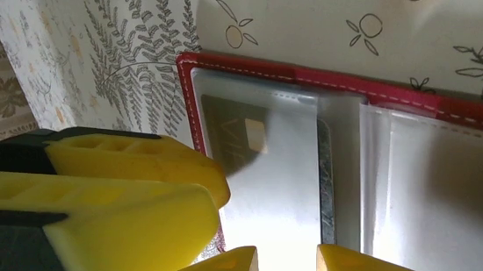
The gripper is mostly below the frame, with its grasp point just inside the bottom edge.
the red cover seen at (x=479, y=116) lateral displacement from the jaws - Right: 0.04 m.
